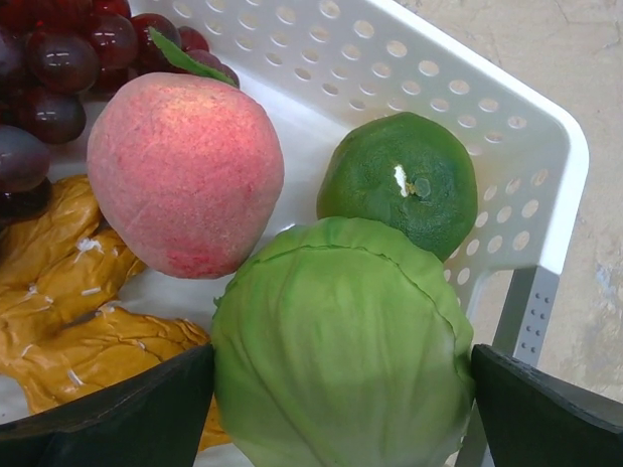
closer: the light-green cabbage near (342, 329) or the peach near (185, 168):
The light-green cabbage.
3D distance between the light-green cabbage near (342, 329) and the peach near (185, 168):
0.075 m.
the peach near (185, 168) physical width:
0.066 m.
